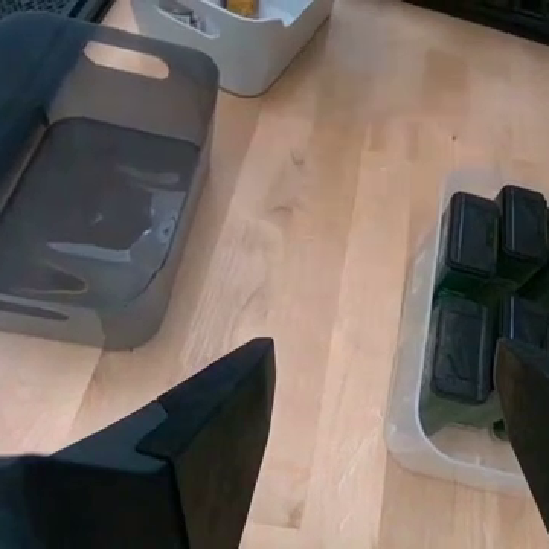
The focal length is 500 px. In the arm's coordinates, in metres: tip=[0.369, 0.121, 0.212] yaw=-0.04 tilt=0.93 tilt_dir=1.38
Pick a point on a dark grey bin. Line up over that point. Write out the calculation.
Dark grey bin: at (49, 183)
Spot straight below the gripper: (289, 503)
Offset right in the picture: about -0.185 m
Offset up in the picture: about 0.203 m
Picture right, in the arm's axes = (cos(yaw), sin(yaw)) = (cos(-0.04), sin(-0.04)) = (0.999, -0.040)
Picture up, in the arm's axes = (-sin(yaw), cos(yaw)) = (0.040, 0.999)
Move = offset right * picture right + offset up * picture up = -0.185 * (0.999, -0.040) + 0.203 * (0.040, 0.999) = (-0.177, 0.210) m
Target = tip + move = (0.369, 0.121) + (-0.177, 0.210) = (0.192, 0.331) m
Length of the move = sqrt((-0.177)^2 + 0.210^2) = 0.275 m
Lined up before moving (within 0.02 m)? 0.275 >= 0.02, so no
